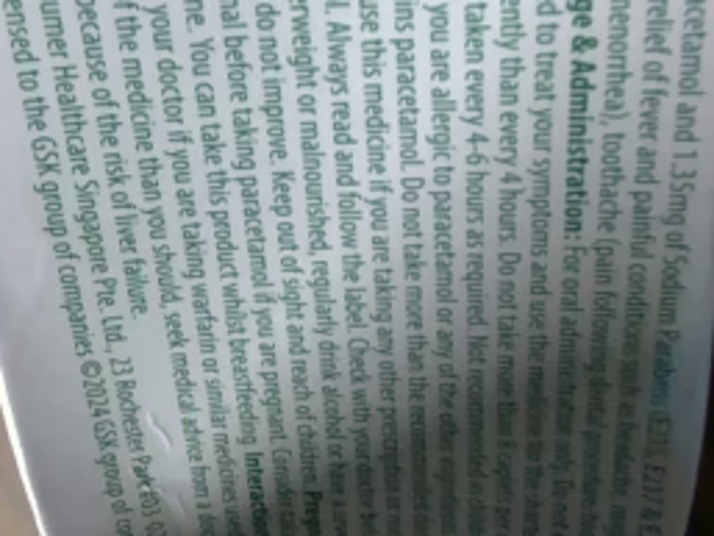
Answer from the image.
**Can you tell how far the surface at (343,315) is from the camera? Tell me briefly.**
6.7 centimetres, roughly.

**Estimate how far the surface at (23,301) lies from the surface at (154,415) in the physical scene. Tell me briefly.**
Close to 1.3 centimetres.

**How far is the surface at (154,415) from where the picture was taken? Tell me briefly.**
Roughly 6.9 centimetres from the viewpoint.

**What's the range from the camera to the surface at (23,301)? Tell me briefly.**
Roughly 6.7 centimetres.

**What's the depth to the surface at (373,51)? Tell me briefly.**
Roughly 6.0 centimetres from the viewpoint.

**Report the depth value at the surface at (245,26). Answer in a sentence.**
That's 6.0 centimetres.

